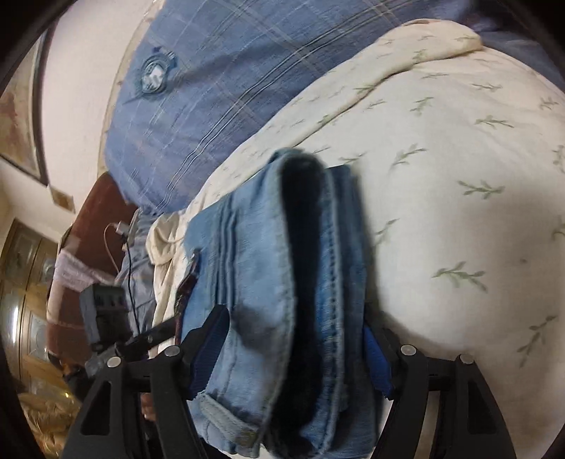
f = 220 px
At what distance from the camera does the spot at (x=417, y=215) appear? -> 10 cm
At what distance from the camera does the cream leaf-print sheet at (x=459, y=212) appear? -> 8 cm
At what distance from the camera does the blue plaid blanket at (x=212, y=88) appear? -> 31 cm
